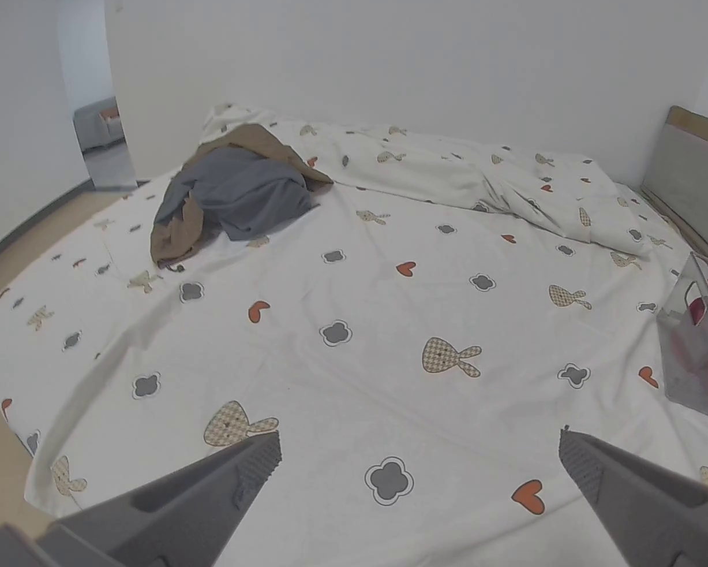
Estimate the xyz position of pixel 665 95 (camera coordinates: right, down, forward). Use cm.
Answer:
(122.4, -81.4, 67.7)

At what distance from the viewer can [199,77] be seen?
124.2 centimetres

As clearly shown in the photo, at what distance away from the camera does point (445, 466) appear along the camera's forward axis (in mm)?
270

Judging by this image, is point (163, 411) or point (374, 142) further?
point (374, 142)

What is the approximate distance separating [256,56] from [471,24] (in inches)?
35.40

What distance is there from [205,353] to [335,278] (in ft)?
0.787

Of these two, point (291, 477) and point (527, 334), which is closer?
point (291, 477)

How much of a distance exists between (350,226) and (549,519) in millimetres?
613

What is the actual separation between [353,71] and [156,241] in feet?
3.208

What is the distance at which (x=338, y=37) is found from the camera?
1.003 metres

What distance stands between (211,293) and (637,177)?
5.330 feet

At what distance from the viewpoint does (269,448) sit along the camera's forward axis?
3.72 inches

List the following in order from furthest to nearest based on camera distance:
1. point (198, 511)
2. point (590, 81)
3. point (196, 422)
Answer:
point (590, 81) → point (196, 422) → point (198, 511)

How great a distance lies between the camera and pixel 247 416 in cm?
33.6

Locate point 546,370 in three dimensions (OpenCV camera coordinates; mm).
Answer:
(257, 120, 341)

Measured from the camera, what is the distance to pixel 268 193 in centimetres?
63.9

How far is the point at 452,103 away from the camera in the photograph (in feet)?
3.402

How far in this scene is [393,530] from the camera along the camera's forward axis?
0.228m

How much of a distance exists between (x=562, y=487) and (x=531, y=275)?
0.384 metres

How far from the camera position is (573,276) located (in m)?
0.492

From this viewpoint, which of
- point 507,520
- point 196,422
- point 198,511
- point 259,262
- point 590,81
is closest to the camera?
point 198,511

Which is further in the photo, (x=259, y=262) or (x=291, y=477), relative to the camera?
(x=259, y=262)

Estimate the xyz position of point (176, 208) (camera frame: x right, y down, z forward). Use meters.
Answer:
(-0.412, -0.170, 0.648)
